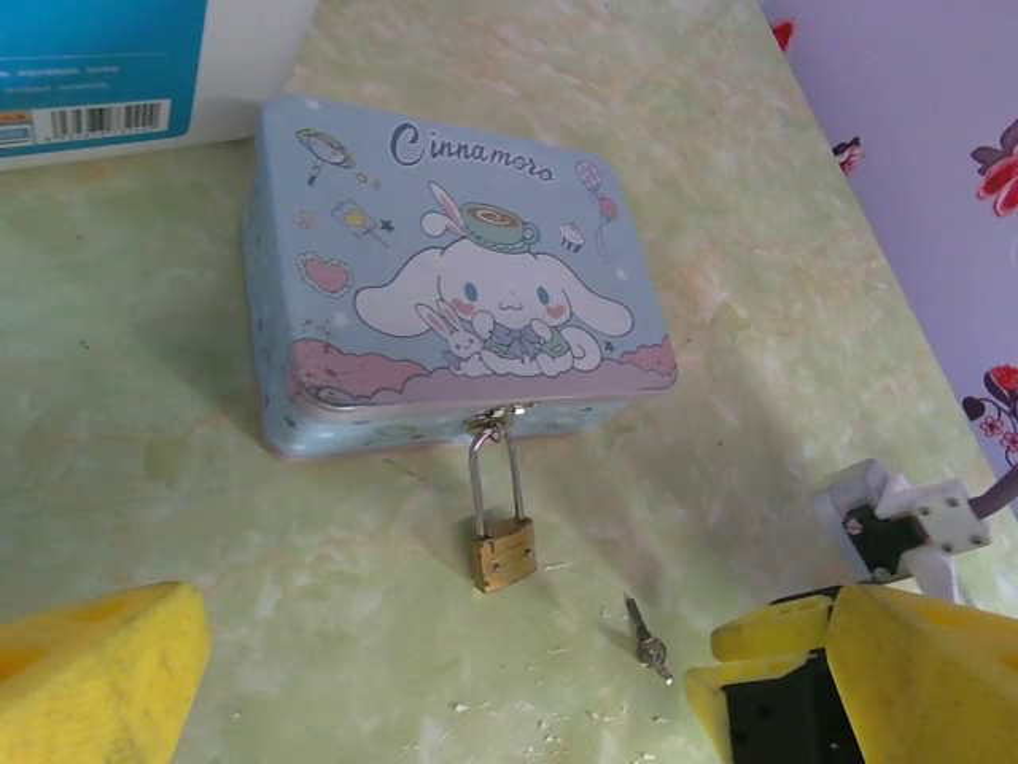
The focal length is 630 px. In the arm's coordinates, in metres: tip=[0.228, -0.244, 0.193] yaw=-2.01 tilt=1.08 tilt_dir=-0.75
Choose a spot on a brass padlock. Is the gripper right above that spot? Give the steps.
Brass padlock: at (503, 545)
Going straight down, the gripper lands at: (275, 651)
Gap right in the image ~ 0.084 m
Gap up in the image ~ 0.047 m
Image right, in the arm's axes = (cos(yaw), sin(yaw)) = (cos(-2.01), sin(-2.01)) = (-0.425, -0.905)
Image up, in the arm's axes = (-sin(yaw), cos(yaw)) = (0.905, -0.425)
Move = gap right * image right + gap up * image up = 0.084 * (-0.425, -0.905) + 0.047 * (0.905, -0.425) = (0.007, -0.096) m
New position = tip + move = (0.228, -0.244) + (0.007, -0.096) = (0.235, -0.340) m
Length of the move = sqrt(0.007**2 + (-0.096)**2) = 0.096 m
Lined up (within 0.02 m)? 0.096 >= 0.02, so no
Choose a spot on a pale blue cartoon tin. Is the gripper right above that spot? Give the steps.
Pale blue cartoon tin: at (447, 274)
Going straight down, the gripper lands at: (275, 651)
Gap right in the image ~ 0.025 m
Gap up in the image ~ 0.133 m
Image right, in the arm's axes = (cos(yaw), sin(yaw)) = (cos(-2.01), sin(-2.01)) = (-0.425, -0.905)
Image up, in the arm's axes = (-sin(yaw), cos(yaw)) = (0.905, -0.425)
Move = gap right * image right + gap up * image up = 0.025 * (-0.425, -0.905) + 0.133 * (0.905, -0.425) = (0.110, -0.079) m
New position = tip + move = (0.228, -0.244) + (0.110, -0.079) = (0.338, -0.323) m
Length of the move = sqrt(0.110**2 + (-0.079)**2) = 0.135 m
Lined up (within 0.02 m)? 0.135 >= 0.02, so no
